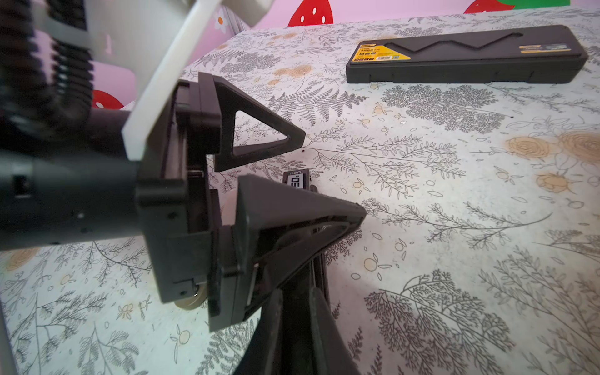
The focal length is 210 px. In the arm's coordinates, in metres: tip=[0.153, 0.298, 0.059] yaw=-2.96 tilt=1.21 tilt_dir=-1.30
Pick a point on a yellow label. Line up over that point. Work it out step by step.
Yellow label: at (378, 53)
Spot straight below the gripper: (314, 327)
Error right in the image ~ 0.121 m
Error up in the image ~ 0.314 m
Image right, in the arm's axes = (cos(yaw), sin(yaw)) = (cos(-2.96), sin(-2.96)) = (-0.984, -0.181)
Image up, in the arm's axes = (-sin(yaw), cos(yaw)) = (0.181, -0.984)
Move = error right * image right + error up * image up = 0.121 * (-0.984, -0.181) + 0.314 * (0.181, -0.984) = (-0.062, -0.331) m
Goal = tip + move = (0.153, 0.298) + (-0.062, -0.331) = (0.091, -0.033) m
Distance to move = sqrt((-0.062)**2 + (-0.331)**2) = 0.337 m
Already lined up (within 0.02 m)? 0.337 >= 0.02, so no
